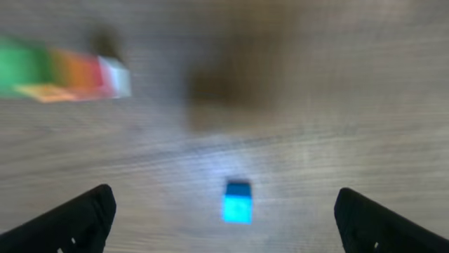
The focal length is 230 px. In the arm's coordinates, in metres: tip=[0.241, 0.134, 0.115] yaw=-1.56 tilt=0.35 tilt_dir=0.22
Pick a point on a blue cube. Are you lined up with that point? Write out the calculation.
Blue cube: pixel (237, 201)
Going straight down, the gripper lands at: (235, 140)
Error right in the picture ≈ 0.004 m
Error up in the picture ≈ -0.053 m
Picture right, in the arm's axes = (cos(yaw), sin(yaw)) = (cos(-1.56), sin(-1.56)) = (0.011, -1.000)
Picture up, in the arm's axes = (-sin(yaw), cos(yaw)) = (1.000, 0.011)
Move = error right × picture right + error up × picture up = 0.004 × (0.011, -1.000) + (-0.053) × (1.000, 0.011) = (-0.053, -0.005) m
Target = tip + move = (0.241, 0.134) + (-0.053, -0.005) = (0.188, 0.129) m
Distance to move = √((-0.053)² + (-0.005)²) = 0.053 m
Lined up (within 0.02 m)? 0.053 ≥ 0.02, so no
